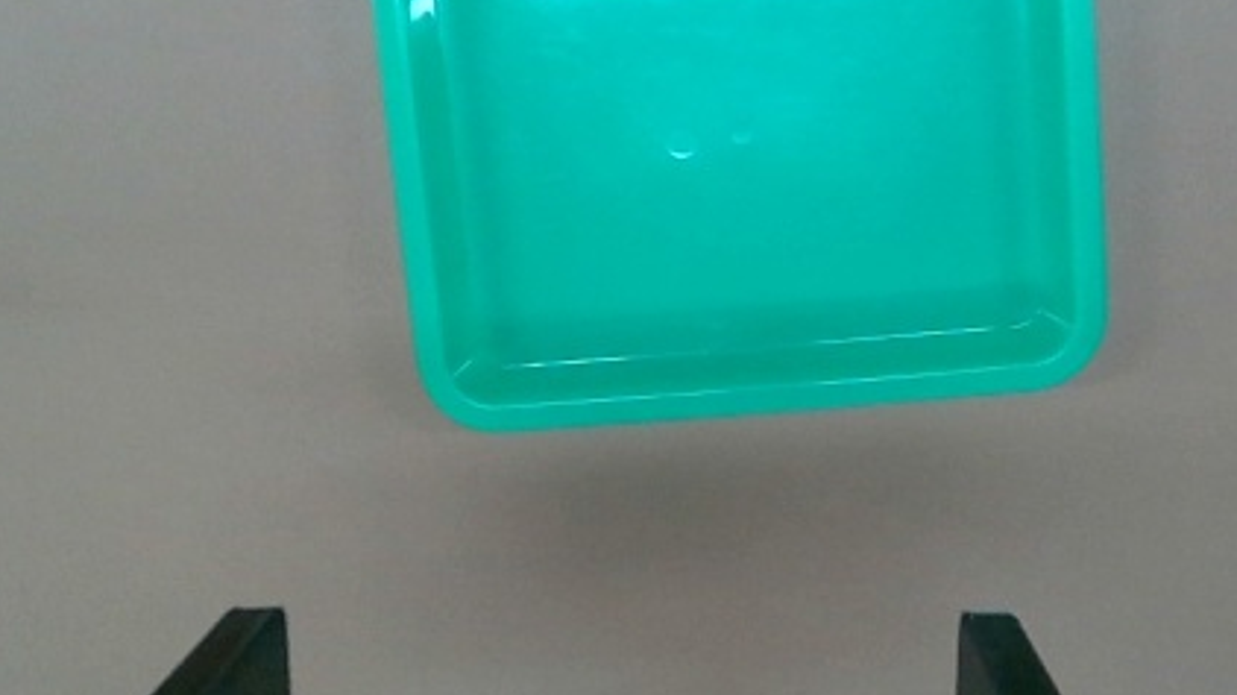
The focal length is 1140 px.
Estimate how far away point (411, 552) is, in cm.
61.1
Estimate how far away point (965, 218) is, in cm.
56.8
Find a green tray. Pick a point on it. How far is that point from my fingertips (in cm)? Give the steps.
Where the fingertips would meet: at (626, 639), depth ≈ 16.4 cm
Green tray: at (743, 115), depth ≈ 56.3 cm
Forward = object depth - fingertip depth = 56.3 - 16.4 = 39.9 cm
Right of the fingertips ≈ 3.3 cm
Down from the fingertips ≈ -10.8 cm
Straight-line distance = √(forward² + right² + down²) = √(39.9² + 3.3² + (-10.8)²) = 41.5 cm
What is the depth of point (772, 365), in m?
0.574
